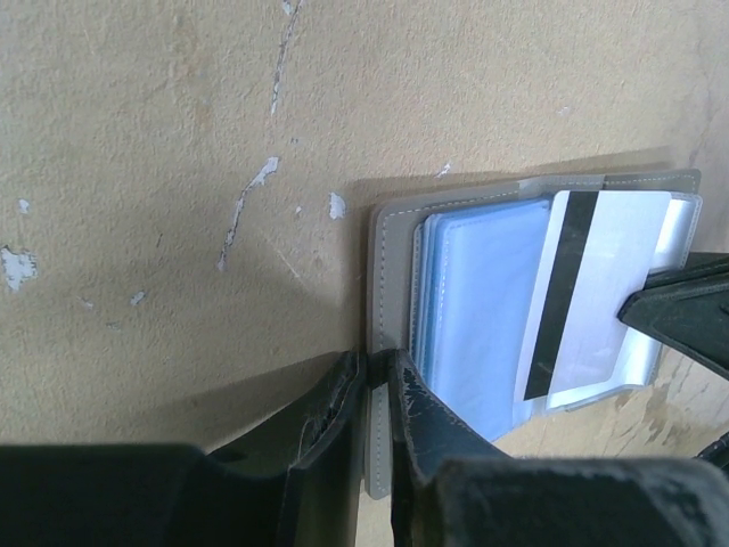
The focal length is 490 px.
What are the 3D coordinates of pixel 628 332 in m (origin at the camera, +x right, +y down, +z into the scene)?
(0.115, 0.026, 0.204)

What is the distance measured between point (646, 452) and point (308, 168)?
0.307m

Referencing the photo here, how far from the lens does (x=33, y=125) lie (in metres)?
0.096

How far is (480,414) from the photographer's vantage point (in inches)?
6.72

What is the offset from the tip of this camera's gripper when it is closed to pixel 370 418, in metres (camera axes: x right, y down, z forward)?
(-0.001, 0.020, 0.008)

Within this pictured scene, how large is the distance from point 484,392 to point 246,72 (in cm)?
12.4

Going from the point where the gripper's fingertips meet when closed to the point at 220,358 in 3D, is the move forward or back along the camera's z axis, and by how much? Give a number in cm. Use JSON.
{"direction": "back", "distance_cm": 1.8}

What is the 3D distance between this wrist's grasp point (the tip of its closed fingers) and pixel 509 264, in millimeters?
52

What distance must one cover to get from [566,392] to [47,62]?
197 millimetres

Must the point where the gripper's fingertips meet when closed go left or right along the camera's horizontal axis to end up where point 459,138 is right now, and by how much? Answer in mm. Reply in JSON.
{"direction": "right", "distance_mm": 25}

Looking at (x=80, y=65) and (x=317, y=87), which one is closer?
(x=80, y=65)

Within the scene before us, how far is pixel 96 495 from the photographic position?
0.104 feet

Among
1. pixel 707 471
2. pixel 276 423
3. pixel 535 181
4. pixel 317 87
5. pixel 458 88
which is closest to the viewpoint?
pixel 707 471

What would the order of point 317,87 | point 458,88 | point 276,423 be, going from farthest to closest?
point 458,88
point 317,87
point 276,423

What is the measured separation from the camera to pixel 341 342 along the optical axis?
14.8cm

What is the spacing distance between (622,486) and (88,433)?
122mm

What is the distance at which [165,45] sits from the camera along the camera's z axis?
10.2 cm

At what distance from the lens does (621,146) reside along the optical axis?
0.188m

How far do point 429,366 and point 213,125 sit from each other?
0.295 feet

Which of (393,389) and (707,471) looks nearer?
(707,471)

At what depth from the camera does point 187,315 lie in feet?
0.399

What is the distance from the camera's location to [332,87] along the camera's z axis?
0.399 feet

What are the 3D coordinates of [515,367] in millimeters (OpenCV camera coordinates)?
(55, 34, 174)

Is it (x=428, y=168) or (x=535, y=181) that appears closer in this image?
(x=428, y=168)

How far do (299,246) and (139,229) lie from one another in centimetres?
3.8

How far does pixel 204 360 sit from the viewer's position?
12.7 cm

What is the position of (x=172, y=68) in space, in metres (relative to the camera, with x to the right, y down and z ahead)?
(-0.039, -0.042, 0.104)
